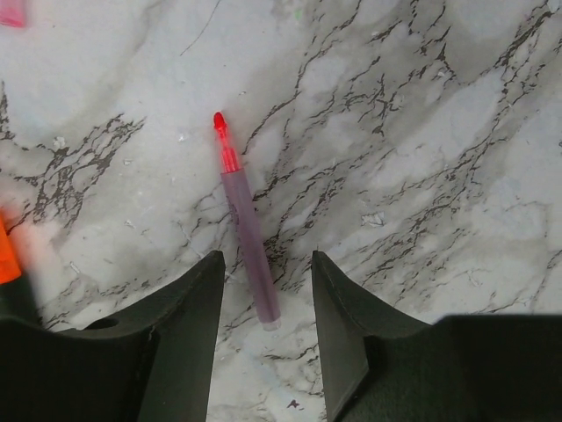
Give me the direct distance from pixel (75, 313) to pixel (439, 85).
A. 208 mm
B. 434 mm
A
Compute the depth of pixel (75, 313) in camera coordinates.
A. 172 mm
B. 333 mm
A
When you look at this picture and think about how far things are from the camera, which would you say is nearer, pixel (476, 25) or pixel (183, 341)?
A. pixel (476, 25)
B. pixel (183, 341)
B
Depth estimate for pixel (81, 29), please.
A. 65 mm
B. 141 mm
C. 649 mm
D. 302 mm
B
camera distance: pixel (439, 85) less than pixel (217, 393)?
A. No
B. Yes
B
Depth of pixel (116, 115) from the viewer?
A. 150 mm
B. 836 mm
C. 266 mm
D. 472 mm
A
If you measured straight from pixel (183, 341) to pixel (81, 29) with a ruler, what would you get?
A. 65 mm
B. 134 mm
B
